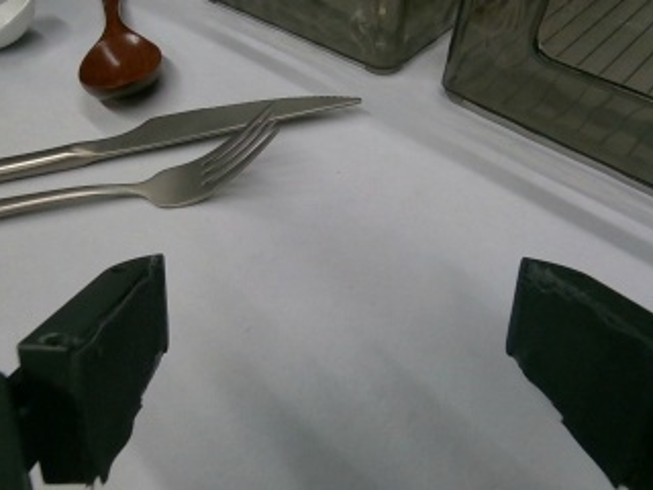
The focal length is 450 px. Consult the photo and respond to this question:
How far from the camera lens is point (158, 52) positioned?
0.219 m

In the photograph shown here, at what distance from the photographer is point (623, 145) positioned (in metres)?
0.163

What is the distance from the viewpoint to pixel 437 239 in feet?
0.518

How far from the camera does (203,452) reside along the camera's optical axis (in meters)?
0.118

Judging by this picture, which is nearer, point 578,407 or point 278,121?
point 578,407

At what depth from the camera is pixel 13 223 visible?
6.65 inches

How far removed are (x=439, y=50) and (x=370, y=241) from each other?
12.5 cm

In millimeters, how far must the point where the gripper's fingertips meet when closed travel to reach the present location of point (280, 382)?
40

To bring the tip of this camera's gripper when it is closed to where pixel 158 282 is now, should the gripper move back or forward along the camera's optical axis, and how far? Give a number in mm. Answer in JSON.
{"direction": "back", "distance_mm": 26}

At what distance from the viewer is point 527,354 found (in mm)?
88

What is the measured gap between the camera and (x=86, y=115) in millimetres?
209

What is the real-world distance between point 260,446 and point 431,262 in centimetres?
7.9

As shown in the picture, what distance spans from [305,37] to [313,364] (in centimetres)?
17.9

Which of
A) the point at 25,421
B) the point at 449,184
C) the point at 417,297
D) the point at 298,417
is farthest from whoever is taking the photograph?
the point at 449,184

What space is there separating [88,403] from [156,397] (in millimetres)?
72

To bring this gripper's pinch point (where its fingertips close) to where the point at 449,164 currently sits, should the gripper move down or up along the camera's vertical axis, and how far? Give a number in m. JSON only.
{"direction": "up", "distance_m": 0.038}

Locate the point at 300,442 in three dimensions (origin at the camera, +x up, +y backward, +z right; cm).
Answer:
(-5.3, -11.9, -0.7)

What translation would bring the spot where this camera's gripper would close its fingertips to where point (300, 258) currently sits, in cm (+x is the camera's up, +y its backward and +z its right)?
(0.2, -4.2, -0.9)

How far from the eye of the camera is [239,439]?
0.120 metres

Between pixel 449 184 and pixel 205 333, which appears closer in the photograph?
pixel 205 333

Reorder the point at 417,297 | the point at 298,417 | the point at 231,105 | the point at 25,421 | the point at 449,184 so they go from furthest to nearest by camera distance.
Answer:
1. the point at 231,105
2. the point at 449,184
3. the point at 417,297
4. the point at 298,417
5. the point at 25,421

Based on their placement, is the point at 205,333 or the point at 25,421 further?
the point at 205,333

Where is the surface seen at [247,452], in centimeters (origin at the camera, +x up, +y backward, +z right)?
(-5.6, -11.8, -2.1)

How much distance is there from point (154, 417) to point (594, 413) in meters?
0.107

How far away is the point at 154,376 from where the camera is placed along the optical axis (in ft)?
0.429

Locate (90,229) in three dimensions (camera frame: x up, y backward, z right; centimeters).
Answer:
(0.6, -16.6, -9.2)

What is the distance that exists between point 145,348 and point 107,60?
18.8 cm
